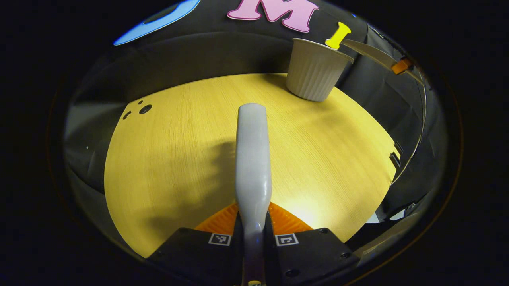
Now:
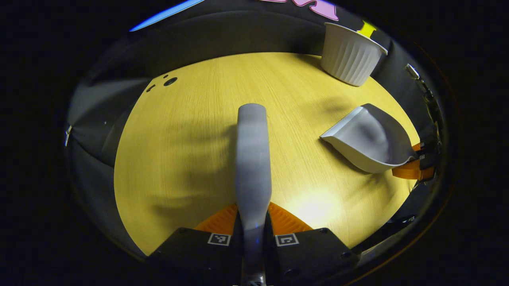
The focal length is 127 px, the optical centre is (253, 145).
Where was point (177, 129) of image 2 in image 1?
[159, 158]
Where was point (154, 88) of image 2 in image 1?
[130, 115]
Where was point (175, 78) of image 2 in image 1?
[150, 105]
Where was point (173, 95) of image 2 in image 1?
[150, 123]
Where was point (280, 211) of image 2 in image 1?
on the gripper
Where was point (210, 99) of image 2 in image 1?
[186, 128]
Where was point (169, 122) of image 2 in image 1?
[150, 151]
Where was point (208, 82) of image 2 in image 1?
[181, 110]
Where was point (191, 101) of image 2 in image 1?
[167, 130]
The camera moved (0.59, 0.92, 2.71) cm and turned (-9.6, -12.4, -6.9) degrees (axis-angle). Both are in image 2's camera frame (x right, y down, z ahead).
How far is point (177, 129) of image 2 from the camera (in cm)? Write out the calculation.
Same point in image 1: (159, 158)
Lens distortion: too large to triangulate
Estimated depth: about 23.3 cm
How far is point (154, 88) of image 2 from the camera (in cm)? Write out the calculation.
Same point in image 1: (130, 115)
Lens distortion: too large to triangulate
Estimated depth: about 31.8 cm
